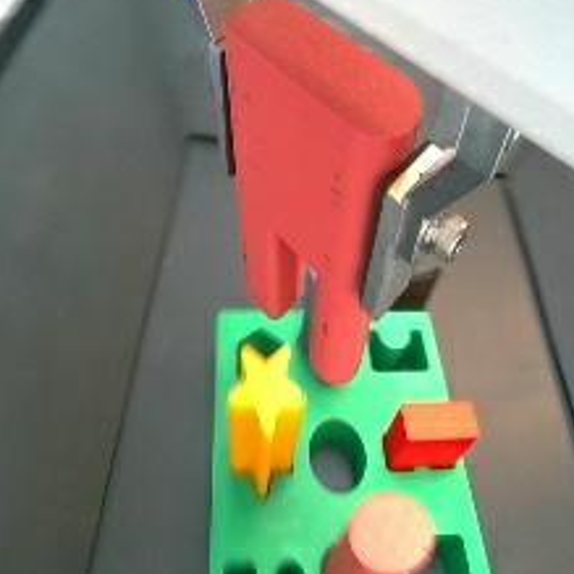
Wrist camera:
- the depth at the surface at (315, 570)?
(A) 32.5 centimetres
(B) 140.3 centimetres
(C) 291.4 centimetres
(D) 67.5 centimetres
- (A) 32.5 centimetres
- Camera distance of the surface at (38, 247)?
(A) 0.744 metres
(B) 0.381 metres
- (B) 0.381 metres
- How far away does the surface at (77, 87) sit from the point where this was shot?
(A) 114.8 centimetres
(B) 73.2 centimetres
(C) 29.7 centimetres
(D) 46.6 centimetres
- (D) 46.6 centimetres
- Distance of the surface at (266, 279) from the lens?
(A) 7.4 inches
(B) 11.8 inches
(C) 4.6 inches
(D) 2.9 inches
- (A) 7.4 inches
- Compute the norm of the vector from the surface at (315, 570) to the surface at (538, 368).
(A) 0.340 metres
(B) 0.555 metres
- (A) 0.340 metres
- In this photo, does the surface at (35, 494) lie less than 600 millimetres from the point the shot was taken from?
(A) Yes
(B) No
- (A) Yes
